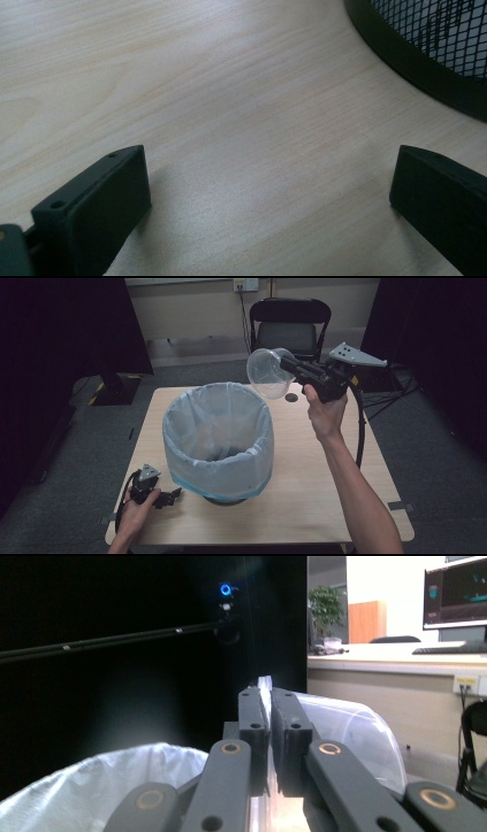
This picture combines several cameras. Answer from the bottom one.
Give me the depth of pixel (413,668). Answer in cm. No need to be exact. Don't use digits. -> One hundred twenty-four centimetres
